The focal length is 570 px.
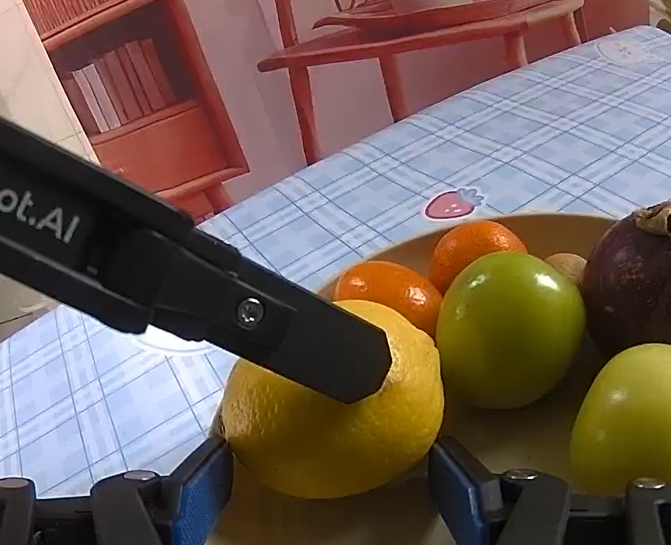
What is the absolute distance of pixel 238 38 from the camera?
74.0 cm

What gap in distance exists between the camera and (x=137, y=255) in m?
0.081

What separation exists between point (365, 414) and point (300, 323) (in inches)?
1.14

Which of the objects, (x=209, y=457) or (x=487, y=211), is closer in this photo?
(x=209, y=457)

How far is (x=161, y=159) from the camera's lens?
0.819 meters

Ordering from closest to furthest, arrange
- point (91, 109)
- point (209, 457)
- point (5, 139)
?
point (5, 139) < point (209, 457) < point (91, 109)

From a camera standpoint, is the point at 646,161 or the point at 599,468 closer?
the point at 599,468

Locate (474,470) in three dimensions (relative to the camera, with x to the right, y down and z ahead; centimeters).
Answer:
(2.7, 3.8, 10.6)

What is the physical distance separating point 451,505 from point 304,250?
200 mm

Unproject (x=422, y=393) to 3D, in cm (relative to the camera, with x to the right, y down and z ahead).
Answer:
(2.0, 2.7, 12.9)

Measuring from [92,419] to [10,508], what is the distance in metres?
0.181

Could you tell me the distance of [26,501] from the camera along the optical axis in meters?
0.075

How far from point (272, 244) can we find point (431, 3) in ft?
1.860

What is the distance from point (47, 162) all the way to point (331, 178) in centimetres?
28.0

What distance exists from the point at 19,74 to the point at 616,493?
1317 millimetres

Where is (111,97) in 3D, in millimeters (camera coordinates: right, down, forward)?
(-314, -251, 758)

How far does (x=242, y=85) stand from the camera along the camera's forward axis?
0.777 m

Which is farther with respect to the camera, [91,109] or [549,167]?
[91,109]

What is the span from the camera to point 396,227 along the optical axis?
289 millimetres

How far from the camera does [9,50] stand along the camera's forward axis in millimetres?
1053

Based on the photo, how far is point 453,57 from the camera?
0.772 metres

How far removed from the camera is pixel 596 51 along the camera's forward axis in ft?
1.383

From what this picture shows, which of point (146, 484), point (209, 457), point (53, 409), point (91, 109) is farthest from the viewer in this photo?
point (91, 109)
